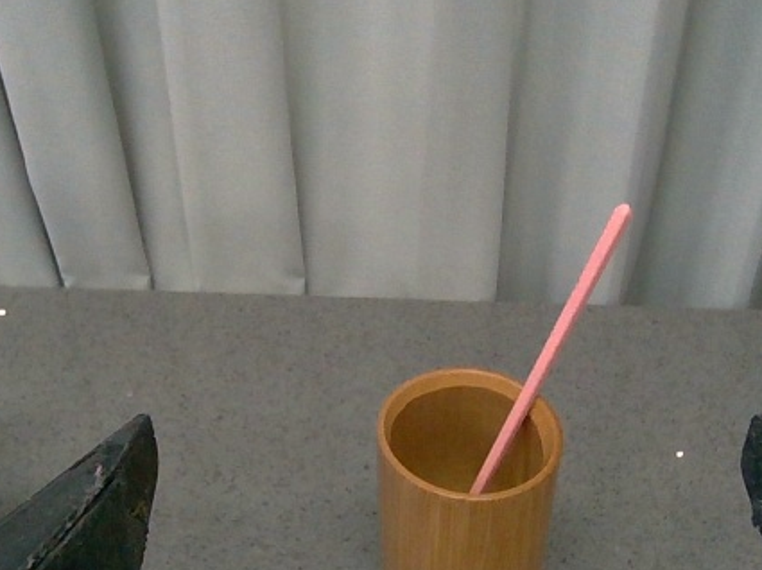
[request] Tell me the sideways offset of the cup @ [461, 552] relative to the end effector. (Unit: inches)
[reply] Right by 1.1 in.
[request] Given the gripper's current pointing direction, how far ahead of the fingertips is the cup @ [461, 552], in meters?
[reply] 0.124 m.
